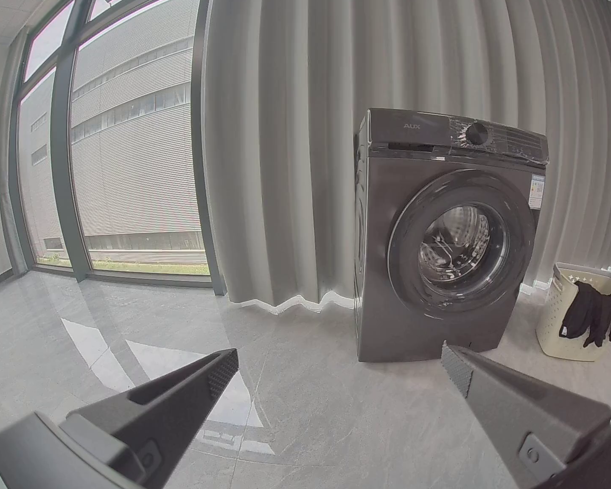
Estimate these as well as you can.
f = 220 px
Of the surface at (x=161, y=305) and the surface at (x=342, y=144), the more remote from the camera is the surface at (x=161, y=305).
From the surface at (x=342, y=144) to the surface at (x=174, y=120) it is 101.7cm.
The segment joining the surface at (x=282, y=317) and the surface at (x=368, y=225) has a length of 70.5cm.
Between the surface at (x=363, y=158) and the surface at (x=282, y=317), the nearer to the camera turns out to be the surface at (x=363, y=158).
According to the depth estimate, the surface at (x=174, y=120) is 111.1cm from the camera.
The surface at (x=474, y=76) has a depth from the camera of 67.0cm.
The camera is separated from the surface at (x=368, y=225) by 56.8cm.
